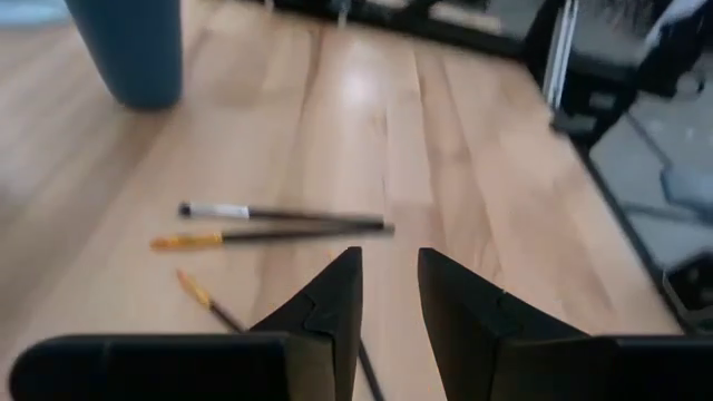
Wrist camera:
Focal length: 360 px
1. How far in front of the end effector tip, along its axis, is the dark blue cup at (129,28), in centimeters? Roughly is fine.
19 cm
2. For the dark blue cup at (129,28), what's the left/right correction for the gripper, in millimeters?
179 mm left
